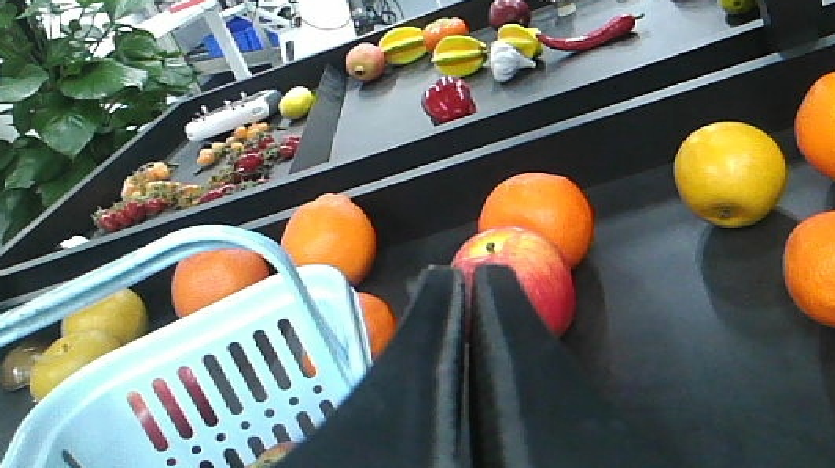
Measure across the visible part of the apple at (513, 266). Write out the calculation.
True span ≈ 9.2 cm
Endpoints: (468, 240), (575, 301)
Span in the image = √((575 − 468)² + (301 − 240)²) = 123 px
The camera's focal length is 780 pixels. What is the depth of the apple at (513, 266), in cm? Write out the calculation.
Distance from the camera = focal length × true span / span in the image = 780 × 9.2 / 123 = 58.3 cm
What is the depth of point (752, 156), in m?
0.603
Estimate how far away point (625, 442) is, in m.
0.072
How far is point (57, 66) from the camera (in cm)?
234.3
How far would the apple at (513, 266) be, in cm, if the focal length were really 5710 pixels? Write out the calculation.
Distance from the camera = focal length × true span / span in the image = 5710 × 9.2 / 123 = 427.1 cm
